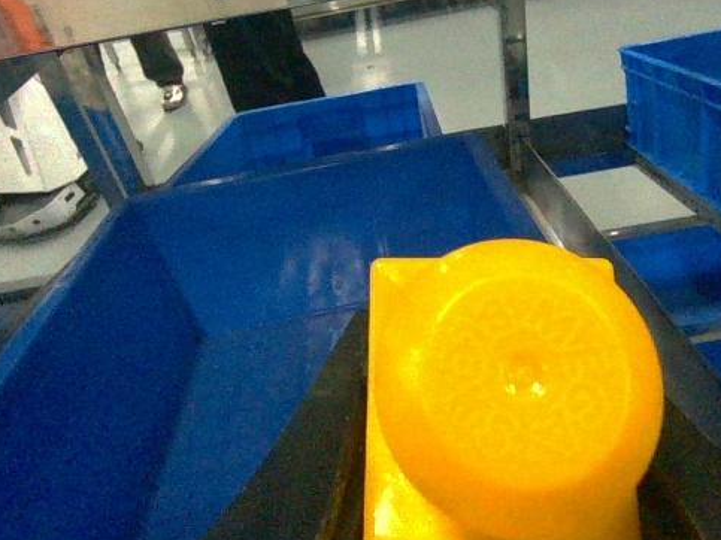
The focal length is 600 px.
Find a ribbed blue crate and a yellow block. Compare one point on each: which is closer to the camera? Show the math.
Ribbed blue crate: at (711, 126), depth ≈ 70.9 cm
Yellow block: at (511, 394), depth ≈ 6.0 cm
Depths: 6.0 < 70.9
Answer: yellow block
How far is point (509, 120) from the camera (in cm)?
95.5
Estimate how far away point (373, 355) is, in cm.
6.9
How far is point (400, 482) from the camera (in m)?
0.072
